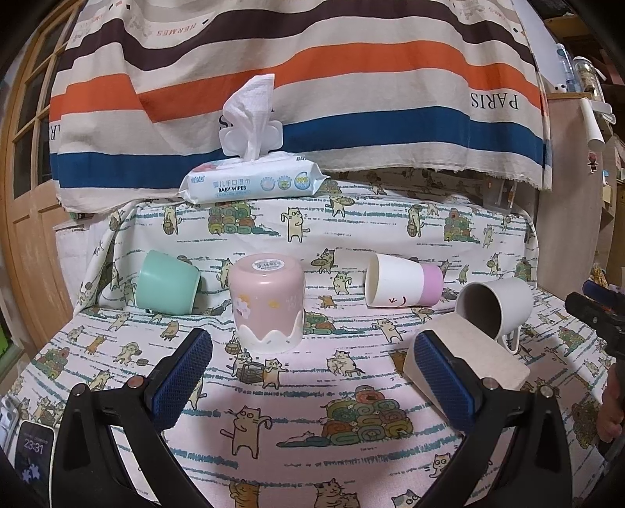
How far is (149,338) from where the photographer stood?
0.250 m

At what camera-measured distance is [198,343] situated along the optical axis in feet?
0.307

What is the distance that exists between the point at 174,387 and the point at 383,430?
0.166 metres

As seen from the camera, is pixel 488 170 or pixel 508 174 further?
pixel 488 170

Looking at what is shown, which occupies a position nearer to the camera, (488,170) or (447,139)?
(447,139)

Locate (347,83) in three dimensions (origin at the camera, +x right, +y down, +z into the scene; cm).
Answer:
(6.2, -30.7, 32.8)

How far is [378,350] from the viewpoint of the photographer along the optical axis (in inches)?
10.08

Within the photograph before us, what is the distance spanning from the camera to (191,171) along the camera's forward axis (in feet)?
1.009

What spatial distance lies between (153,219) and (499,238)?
679 millimetres

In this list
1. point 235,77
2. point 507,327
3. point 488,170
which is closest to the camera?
point 507,327

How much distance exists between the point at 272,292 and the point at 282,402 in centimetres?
10.5

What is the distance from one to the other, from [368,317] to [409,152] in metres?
0.284

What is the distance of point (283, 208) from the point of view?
13.63 inches

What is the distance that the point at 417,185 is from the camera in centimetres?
50.5

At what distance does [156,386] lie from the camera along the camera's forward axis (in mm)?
61

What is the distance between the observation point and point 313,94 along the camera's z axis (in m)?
0.343

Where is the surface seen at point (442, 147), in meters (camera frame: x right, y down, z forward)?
(0.215, -0.186, 0.319)

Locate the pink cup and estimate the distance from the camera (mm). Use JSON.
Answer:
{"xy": [266, 303], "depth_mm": 229}
